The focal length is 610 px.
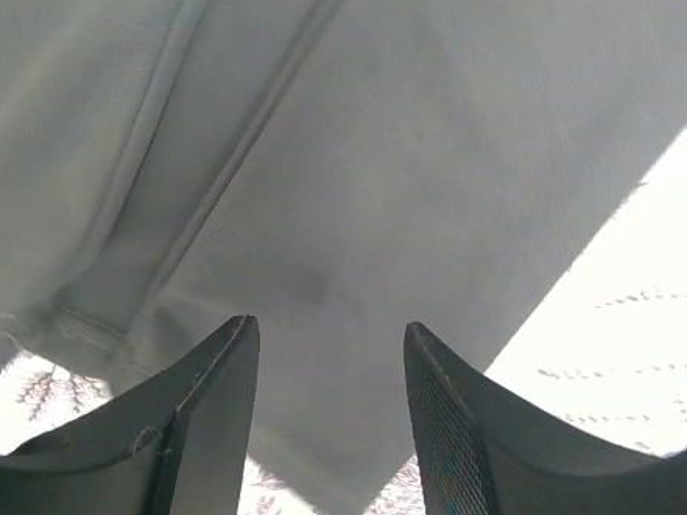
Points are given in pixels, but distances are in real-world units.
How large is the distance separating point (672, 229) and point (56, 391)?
216 mm

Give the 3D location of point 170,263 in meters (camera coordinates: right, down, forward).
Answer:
(-0.055, 0.002, 0.192)

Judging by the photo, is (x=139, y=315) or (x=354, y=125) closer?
(x=354, y=125)

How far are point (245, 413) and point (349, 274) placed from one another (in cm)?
7.4

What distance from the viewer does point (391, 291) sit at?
200 millimetres

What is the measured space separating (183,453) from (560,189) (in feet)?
0.477

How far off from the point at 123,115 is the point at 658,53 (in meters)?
0.150

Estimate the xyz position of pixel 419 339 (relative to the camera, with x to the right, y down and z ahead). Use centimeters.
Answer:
(1.6, 1.7, 12.5)

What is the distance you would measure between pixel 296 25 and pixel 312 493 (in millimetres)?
169

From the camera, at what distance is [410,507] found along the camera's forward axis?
0.246 metres

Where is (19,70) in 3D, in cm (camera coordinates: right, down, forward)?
(-9.0, -5.2, 16.6)

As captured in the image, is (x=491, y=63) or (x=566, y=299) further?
(x=566, y=299)

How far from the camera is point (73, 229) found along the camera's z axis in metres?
0.182

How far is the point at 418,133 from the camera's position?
0.582ft

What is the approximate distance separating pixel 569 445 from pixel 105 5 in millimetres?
154

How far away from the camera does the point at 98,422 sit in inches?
3.24

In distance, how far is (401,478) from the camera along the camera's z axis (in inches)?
9.38

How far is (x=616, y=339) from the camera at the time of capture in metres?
0.211

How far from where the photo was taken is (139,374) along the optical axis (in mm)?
204

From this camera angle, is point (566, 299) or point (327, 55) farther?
point (566, 299)

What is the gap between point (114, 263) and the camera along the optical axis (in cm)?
19.4
